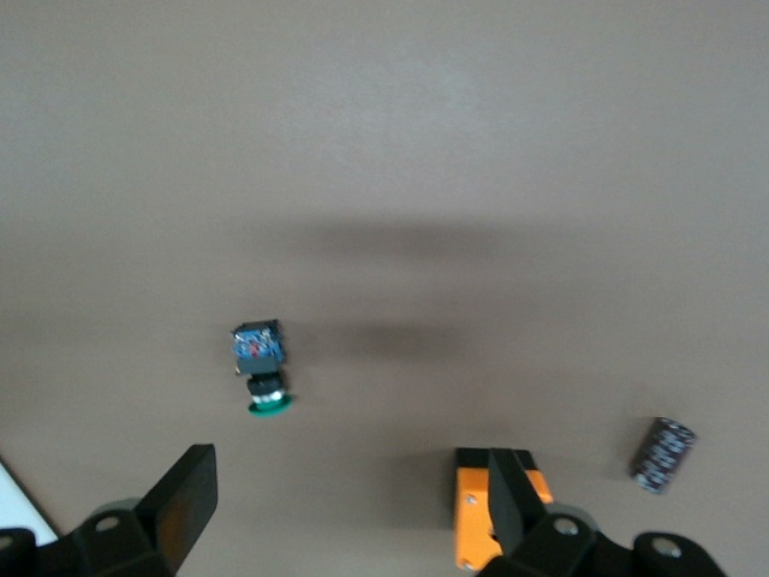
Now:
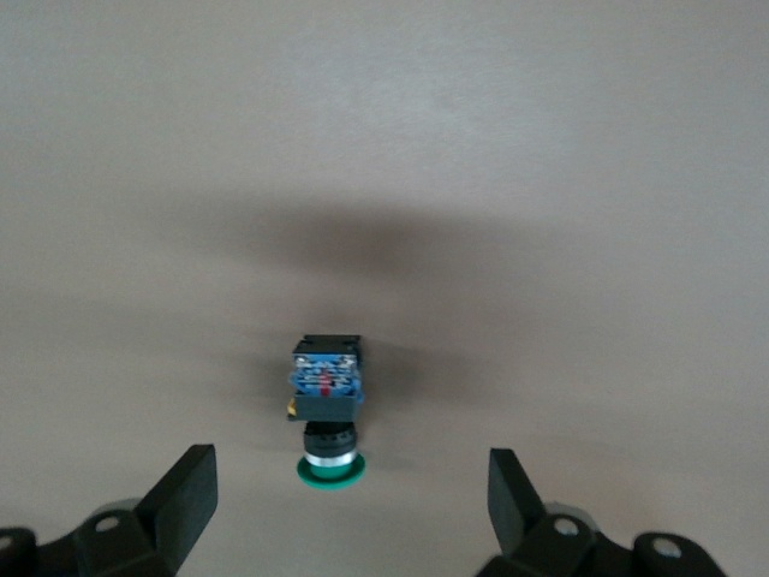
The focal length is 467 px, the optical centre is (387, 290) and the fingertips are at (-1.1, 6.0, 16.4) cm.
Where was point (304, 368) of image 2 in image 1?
[239, 341]
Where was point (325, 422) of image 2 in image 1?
[259, 374]
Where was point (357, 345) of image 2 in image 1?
[277, 325]
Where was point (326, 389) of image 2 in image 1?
[255, 353]
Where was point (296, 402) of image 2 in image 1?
[238, 363]
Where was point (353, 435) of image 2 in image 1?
[279, 380]
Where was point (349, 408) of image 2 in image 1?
[270, 363]
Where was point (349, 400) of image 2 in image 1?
[269, 359]
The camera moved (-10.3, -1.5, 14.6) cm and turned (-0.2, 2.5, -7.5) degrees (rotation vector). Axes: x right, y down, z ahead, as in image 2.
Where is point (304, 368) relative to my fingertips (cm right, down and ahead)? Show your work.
Match in image 1: (239, 341)
Lens distortion: small
With the camera's turn undone = (239, 341) rotated by (0.2, -2.5, 7.5) degrees = (211, 319)
Disparity in x = 211 - 304 = -93 px
Pixels from centre = 211 - 387 = -176 px
Depth = (focal length · move right - pixels from centre · move ahead) / disparity = (467 · (-10.3) - (-176) · 14.6) / (-93) = (-4810.1 - (-2569.6)) / (-93) = -2240.5 / (-93) = 24.1 cm
Right of the camera = (x - centre x) · depth / focal length = (304 - 387) · 24.1 / 467 = -4.3 cm
Down from the camera = (y - centre y) · depth / focal length = (368 - 290) · 24.1 / 467 = 4.0 cm
Offset = (right, down, depth) - fingertips = (-4.3, 4.0, 24.1) - (-1.1, 6.0, 16.4) = (-3.2, -2.0, 7.7) cm
Would the fingertips close on that exact spot? no
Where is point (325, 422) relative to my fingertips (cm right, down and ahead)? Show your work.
Match in image 1: (259, 374)
Lens distortion: small
With the camera's turn undone = (259, 374) rotated by (0.2, -2.5, 7.5) degrees = (227, 354)
Disparity in x = 227 - 325 = -98 px
Pixels from centre = 227 - 387 = -160 px
Depth = (focal length · move right - pixels from centre · move ahead) / disparity = (467 · (-10.3) - (-160) · 14.6) / (-98) = (-4810.1 - (-2336)) / (-98) = -2474.1 / (-98) = 25.2 cm
Right of the camera = (x - centre x) · depth / focal length = (325 - 387) · 25.2 / 467 = -3.3 cm
Down from the camera = (y - centre y) · depth / focal length = (422 - 290) · 25.2 / 467 = 7.1 cm
Offset = (right, down, depth) - fingertips = (-3.3, 7.1, 25.2) - (-1.1, 6.0, 16.4) = (-2.2, 1.1, 8.8) cm
Would the fingertips close on that exact spot? no
